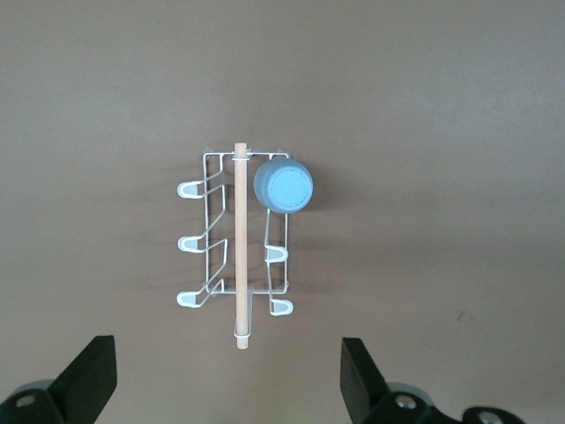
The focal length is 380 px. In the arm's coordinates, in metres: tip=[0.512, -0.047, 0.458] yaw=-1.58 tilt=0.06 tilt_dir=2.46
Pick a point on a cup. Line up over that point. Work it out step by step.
Cup: at (282, 186)
Going straight down, the gripper lands at: (255, 216)
Error right in the image ≈ 0.036 m
Error up in the image ≈ 0.057 m
Image right, in the arm's axes = (cos(yaw), sin(yaw)) = (cos(-1.58), sin(-1.58)) = (-0.009, -1.000)
Image up, in the arm's axes = (-sin(yaw), cos(yaw)) = (1.000, -0.009)
Move = error right × image right + error up × image up = 0.036 × (-0.009, -1.000) + 0.057 × (1.000, -0.009) = (0.057, -0.037) m
Target = tip + move = (0.512, -0.047) + (0.057, -0.037) = (0.569, -0.084) m
Distance to move = √(0.057² + (-0.037)²) = 0.068 m
Already lined up (within 0.02 m)? 0.068 ≥ 0.02, so no
